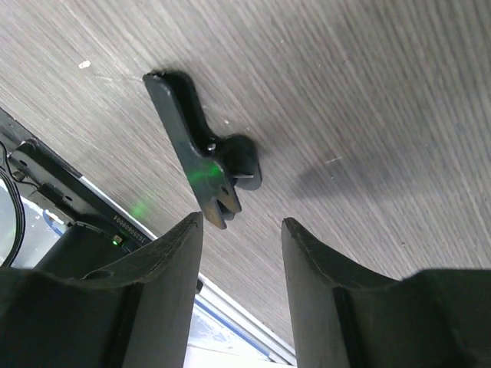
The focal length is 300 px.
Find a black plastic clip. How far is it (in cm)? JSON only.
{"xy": [203, 164], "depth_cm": 14.6}
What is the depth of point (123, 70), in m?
0.138
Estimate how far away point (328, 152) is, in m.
0.132
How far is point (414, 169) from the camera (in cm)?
12.4
